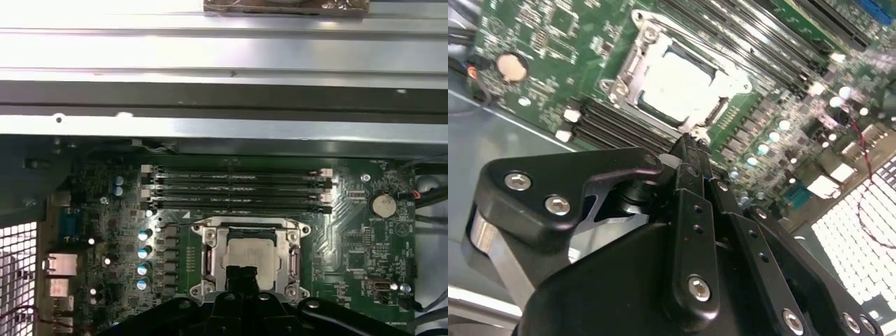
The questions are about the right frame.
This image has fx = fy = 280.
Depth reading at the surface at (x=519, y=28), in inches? 7.7
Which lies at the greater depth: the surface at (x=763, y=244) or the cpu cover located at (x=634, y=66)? cpu cover located at (x=634, y=66)
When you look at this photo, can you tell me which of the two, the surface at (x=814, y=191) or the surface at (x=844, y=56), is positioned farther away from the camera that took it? surface at (x=814, y=191)
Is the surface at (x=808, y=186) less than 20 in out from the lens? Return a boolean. true
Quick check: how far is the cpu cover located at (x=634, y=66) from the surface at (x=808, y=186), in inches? 6.8
